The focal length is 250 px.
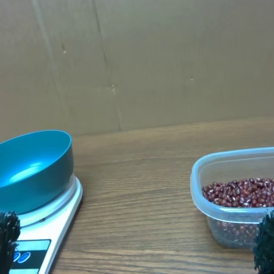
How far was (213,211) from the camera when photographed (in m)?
0.248

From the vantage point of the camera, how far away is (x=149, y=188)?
41.4 cm

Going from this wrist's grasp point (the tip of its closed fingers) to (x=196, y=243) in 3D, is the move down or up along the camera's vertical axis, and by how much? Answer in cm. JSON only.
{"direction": "down", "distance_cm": 9.5}

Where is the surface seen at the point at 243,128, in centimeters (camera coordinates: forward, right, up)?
(54.4, 23.6, 1.9)

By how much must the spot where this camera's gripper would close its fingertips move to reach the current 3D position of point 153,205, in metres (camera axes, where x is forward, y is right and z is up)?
(0.279, 0.024, -0.070)

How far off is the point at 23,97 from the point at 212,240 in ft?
1.911

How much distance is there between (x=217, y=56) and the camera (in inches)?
21.34

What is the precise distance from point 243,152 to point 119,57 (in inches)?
14.58

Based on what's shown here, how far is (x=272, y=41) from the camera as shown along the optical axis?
0.512 meters

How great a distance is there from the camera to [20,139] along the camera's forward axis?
1.465 ft

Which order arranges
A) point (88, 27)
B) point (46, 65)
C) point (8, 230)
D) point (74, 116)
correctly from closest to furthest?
point (8, 230) → point (88, 27) → point (46, 65) → point (74, 116)

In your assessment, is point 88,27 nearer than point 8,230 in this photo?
No

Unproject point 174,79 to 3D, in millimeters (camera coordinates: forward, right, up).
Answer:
(579, 87, 135)

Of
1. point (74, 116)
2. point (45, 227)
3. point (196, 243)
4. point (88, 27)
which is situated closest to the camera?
point (196, 243)

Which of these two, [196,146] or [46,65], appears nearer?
[196,146]

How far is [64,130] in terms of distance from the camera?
26.90 inches

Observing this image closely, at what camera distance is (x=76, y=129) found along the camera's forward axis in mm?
676

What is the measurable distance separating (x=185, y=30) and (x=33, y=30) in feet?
1.157

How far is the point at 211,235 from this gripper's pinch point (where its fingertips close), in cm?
24.6

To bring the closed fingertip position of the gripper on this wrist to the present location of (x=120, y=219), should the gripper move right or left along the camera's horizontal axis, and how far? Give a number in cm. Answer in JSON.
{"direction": "left", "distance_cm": 2.5}

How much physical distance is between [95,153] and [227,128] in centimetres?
30.6

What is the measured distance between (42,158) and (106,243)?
0.700 feet

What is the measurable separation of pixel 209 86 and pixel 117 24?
251 millimetres

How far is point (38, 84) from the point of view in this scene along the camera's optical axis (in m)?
0.637

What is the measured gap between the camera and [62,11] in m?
0.551

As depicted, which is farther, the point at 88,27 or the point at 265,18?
the point at 88,27

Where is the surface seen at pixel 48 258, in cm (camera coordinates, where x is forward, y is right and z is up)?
(29.8, -10.7, -14.6)
